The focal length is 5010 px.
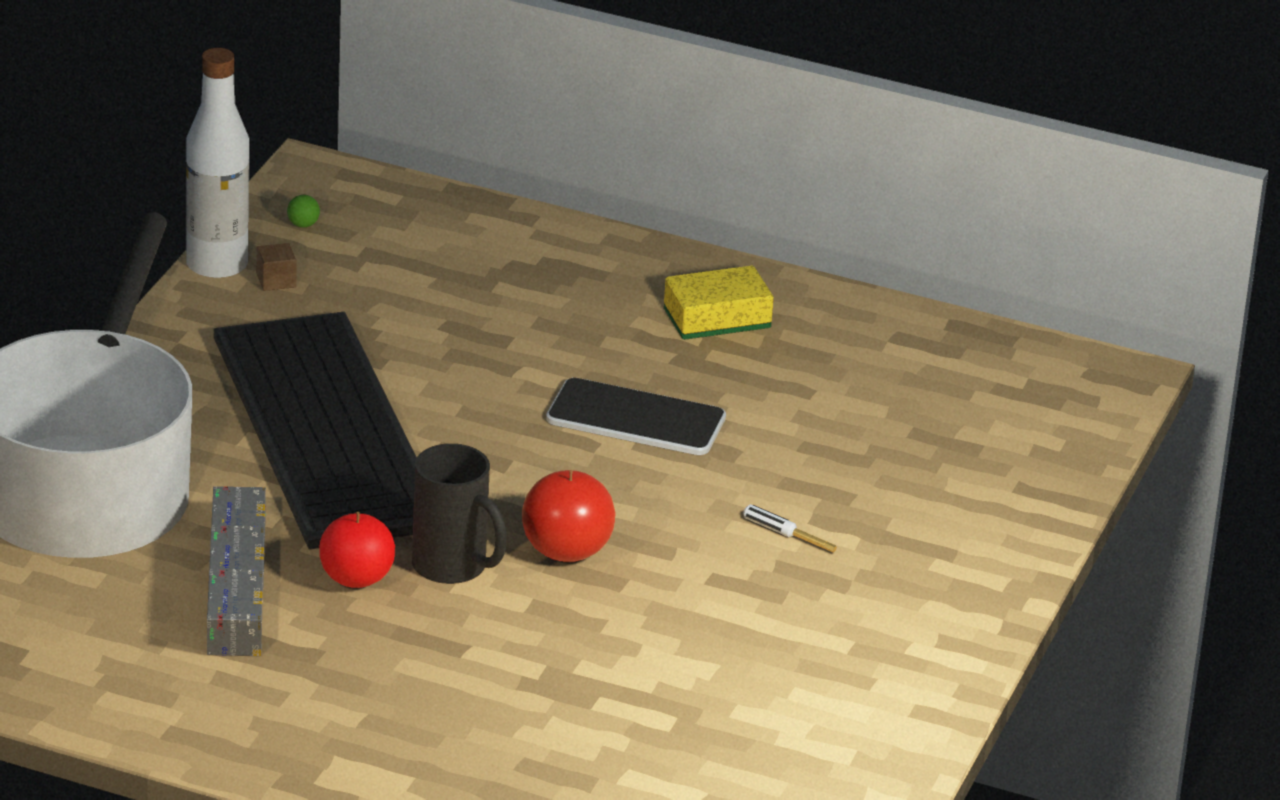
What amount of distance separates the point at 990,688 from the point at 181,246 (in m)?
2.075

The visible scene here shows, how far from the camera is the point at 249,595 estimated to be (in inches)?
172.15

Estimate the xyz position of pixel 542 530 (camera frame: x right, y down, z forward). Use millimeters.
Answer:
(-87, 116, 4468)

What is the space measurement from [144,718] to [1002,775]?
4.488ft

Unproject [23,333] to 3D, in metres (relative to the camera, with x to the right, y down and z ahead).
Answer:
(-0.742, -0.080, 6.029)

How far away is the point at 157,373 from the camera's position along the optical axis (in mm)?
4568

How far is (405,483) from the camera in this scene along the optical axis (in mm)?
4568

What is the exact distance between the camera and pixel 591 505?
175.84 inches

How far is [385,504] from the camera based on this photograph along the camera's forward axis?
453.8 cm

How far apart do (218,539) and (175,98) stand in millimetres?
2145

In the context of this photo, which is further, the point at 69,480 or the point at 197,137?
the point at 197,137

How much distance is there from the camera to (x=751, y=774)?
4263mm

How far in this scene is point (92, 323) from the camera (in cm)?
605.5

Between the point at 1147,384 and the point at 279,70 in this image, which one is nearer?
the point at 1147,384

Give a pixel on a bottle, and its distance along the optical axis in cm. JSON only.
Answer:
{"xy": [217, 175], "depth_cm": 480.9}

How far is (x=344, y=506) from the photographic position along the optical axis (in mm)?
4532

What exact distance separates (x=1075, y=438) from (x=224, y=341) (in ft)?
2.660

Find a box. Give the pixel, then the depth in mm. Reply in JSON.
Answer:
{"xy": [236, 571], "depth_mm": 4401}

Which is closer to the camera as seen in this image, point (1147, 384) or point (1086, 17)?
point (1147, 384)
